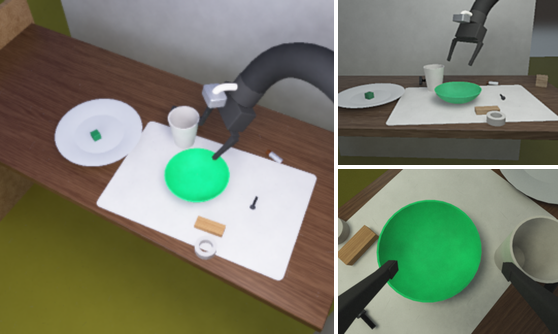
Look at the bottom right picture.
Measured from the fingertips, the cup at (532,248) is 17 cm away.
